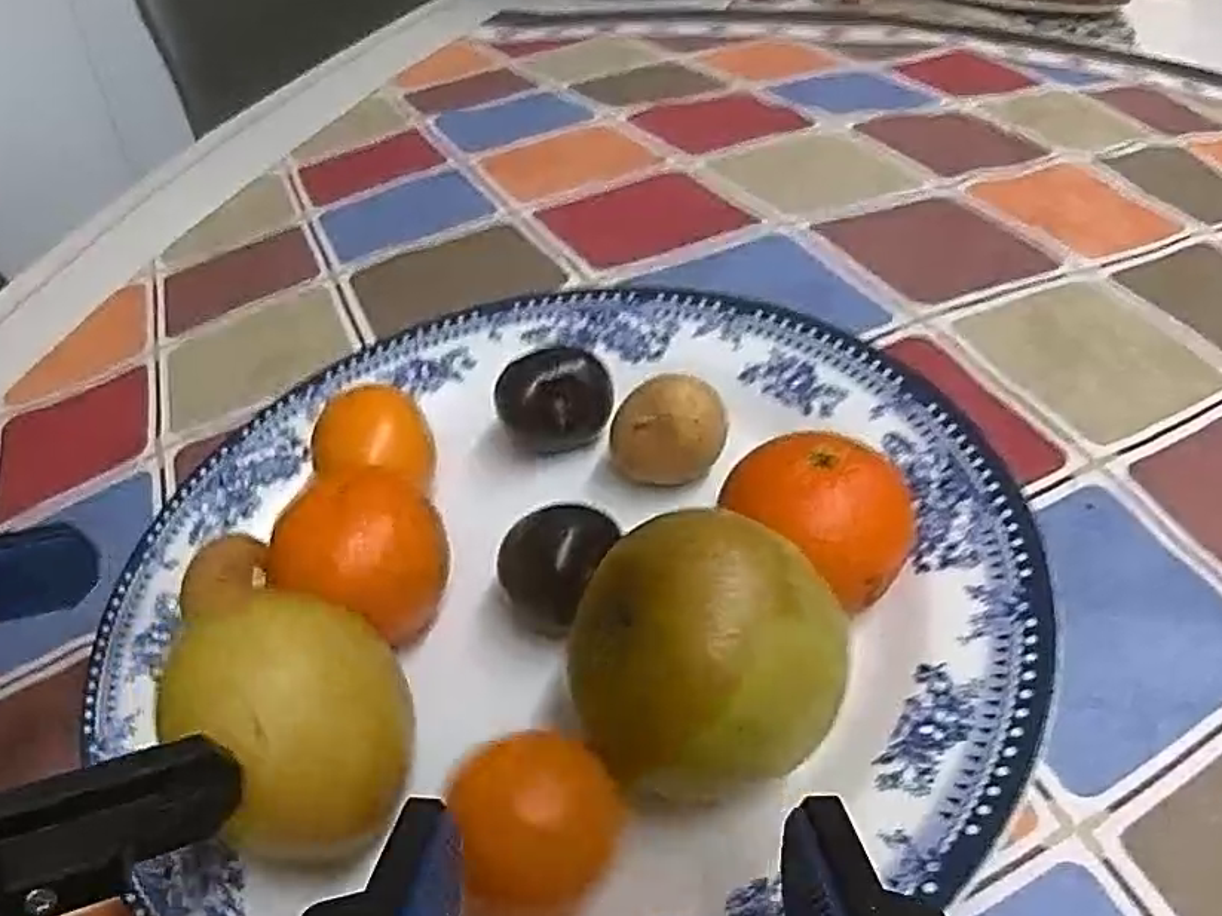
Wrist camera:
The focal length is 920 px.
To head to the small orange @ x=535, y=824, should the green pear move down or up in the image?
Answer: down
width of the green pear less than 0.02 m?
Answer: Nope.
